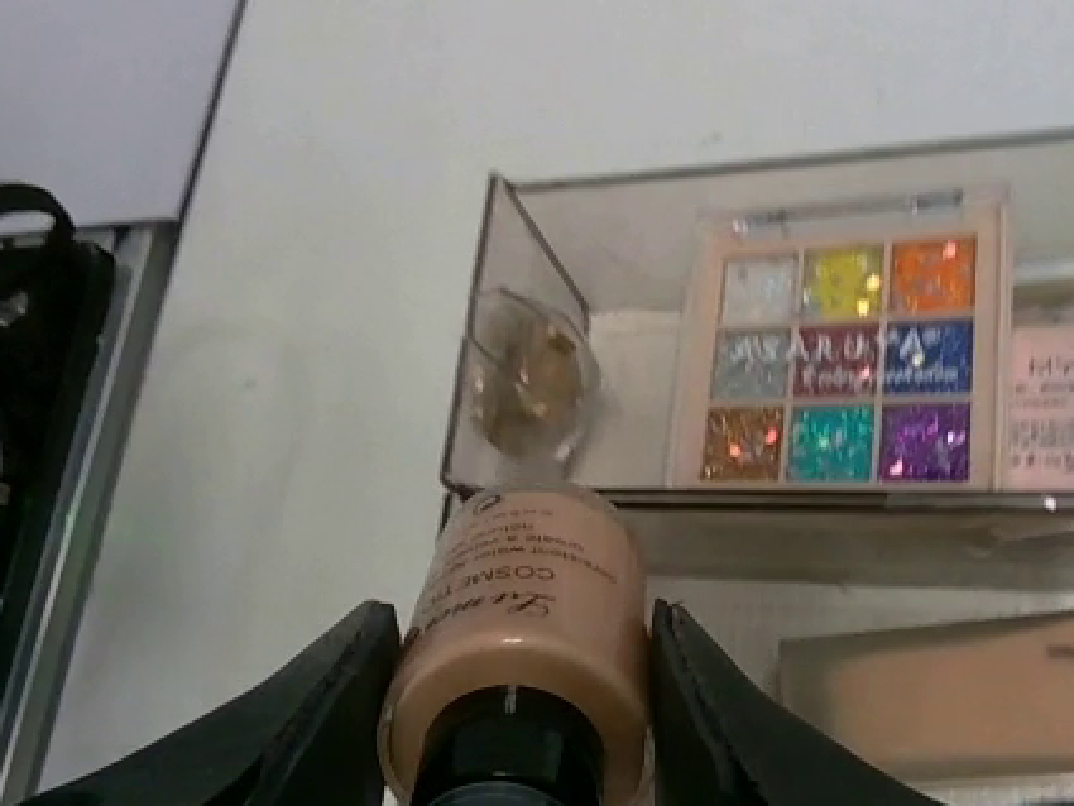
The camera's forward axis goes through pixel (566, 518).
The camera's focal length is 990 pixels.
**What is the position of the flat multicolour glitter eyeshadow palette in centimetres, measured from the camera along the axes x right, y down, z forward?**
(6.1, -3.9, 21.7)

